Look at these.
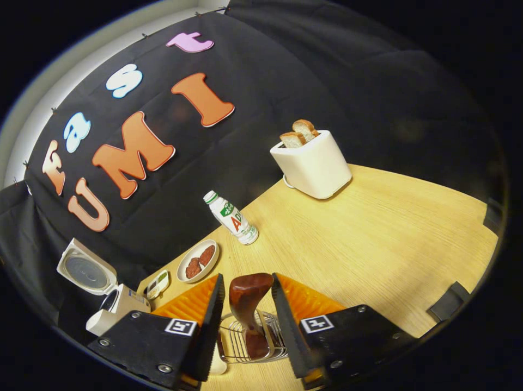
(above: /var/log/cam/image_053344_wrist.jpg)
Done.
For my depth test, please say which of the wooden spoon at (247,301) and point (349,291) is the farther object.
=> point (349,291)
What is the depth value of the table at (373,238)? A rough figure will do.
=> 9 in
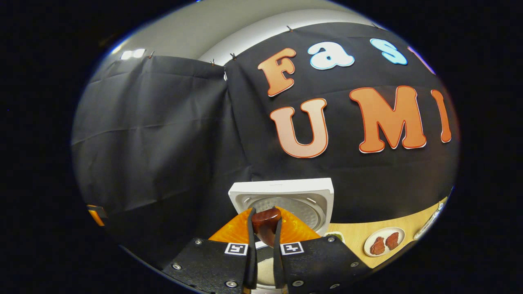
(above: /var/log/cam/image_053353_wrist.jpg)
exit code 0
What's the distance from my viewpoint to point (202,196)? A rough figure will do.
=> 25 in
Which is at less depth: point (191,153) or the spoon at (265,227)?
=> the spoon at (265,227)
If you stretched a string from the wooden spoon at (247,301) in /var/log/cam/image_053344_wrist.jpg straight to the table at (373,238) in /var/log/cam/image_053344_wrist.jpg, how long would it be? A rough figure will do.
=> 9 in
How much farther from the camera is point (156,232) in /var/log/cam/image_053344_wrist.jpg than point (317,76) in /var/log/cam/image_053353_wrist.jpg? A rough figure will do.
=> 9 in
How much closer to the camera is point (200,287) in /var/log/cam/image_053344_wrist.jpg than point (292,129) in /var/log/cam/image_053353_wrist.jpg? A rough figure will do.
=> 22 in
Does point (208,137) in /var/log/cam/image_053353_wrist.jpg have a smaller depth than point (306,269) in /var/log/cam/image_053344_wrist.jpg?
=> no
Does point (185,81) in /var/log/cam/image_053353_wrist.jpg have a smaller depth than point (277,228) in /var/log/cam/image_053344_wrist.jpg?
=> no
